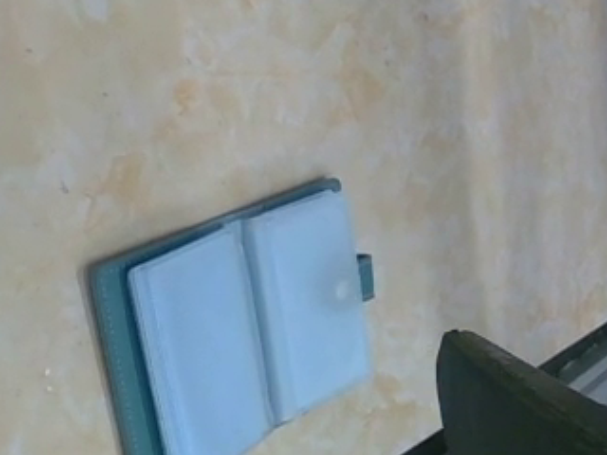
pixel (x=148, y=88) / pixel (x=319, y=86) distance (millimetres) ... 114
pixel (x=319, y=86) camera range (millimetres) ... 414
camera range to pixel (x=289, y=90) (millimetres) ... 394
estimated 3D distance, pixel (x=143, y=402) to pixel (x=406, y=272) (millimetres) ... 211
